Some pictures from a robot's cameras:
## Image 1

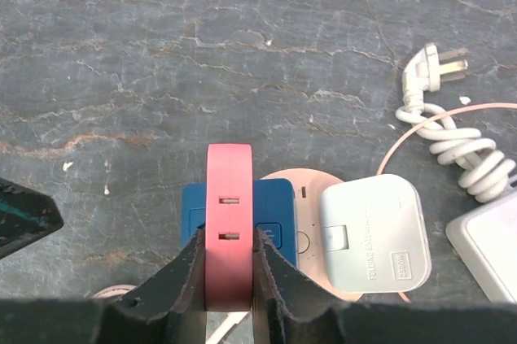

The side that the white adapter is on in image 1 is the right.
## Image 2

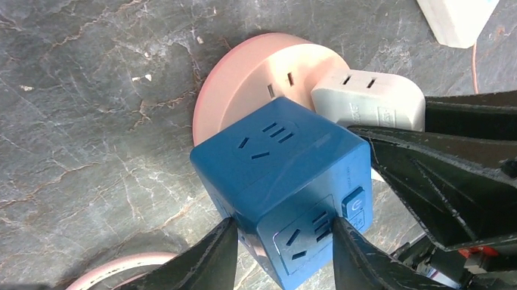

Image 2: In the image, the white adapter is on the right.
